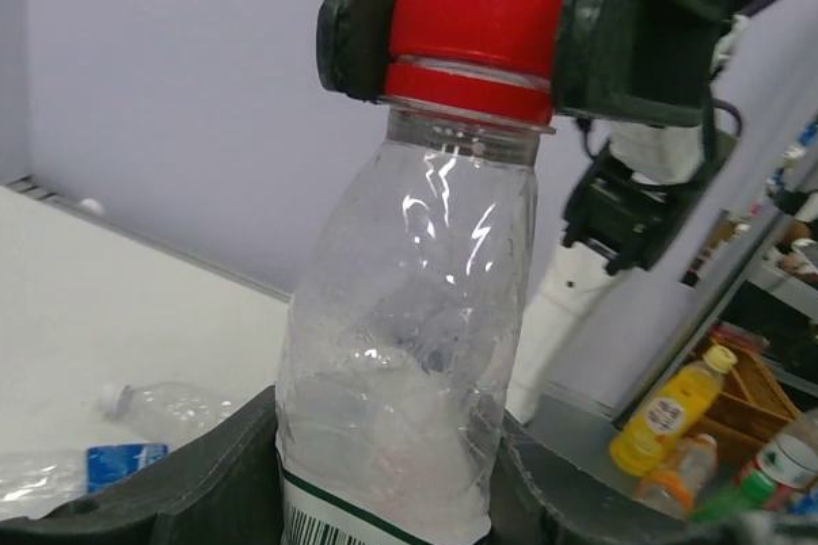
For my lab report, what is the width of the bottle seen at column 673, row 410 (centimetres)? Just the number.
5.9
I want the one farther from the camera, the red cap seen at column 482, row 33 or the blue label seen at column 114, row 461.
blue label
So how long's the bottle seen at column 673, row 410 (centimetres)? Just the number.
21.5
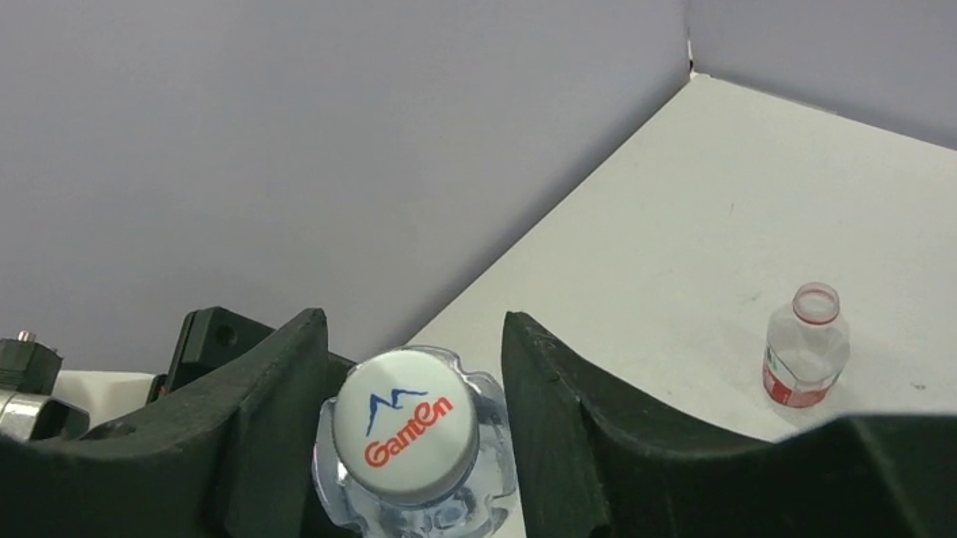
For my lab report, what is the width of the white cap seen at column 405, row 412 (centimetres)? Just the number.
3.1
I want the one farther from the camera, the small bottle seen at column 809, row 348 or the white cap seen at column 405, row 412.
small bottle
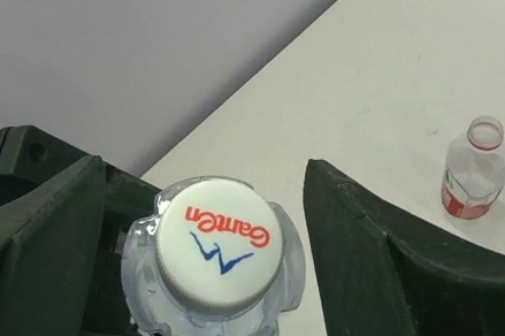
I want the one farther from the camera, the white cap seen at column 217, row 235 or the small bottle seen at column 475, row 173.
small bottle
